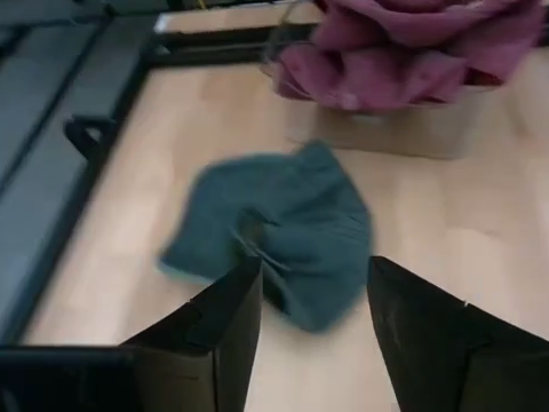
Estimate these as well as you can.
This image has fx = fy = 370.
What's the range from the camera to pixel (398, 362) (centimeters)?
8.4
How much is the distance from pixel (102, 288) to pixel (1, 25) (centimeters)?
359.2
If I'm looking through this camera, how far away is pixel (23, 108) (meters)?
2.304
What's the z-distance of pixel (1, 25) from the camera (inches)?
117.7
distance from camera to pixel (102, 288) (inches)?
16.1
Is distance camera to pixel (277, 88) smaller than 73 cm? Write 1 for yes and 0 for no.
1
